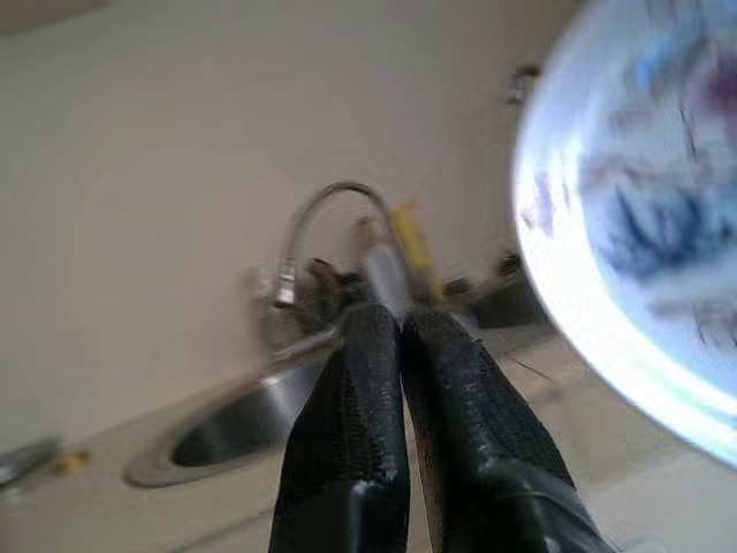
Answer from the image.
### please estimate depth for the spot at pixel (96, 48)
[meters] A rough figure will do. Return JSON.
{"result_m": 0.86}

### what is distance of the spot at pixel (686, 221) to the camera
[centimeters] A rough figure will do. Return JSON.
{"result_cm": 17}

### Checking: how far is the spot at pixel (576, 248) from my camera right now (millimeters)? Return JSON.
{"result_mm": 182}

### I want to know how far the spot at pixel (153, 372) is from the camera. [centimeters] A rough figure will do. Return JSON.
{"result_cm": 82}

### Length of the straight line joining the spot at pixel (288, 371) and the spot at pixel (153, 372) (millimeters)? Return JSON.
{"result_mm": 308}

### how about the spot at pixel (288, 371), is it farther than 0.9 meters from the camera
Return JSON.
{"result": false}

